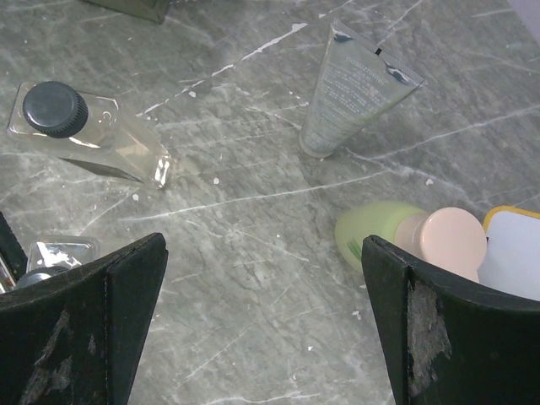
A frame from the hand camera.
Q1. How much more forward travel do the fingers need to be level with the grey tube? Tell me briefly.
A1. 14.7 cm in the pointing direction.

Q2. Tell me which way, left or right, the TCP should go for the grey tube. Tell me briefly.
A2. right

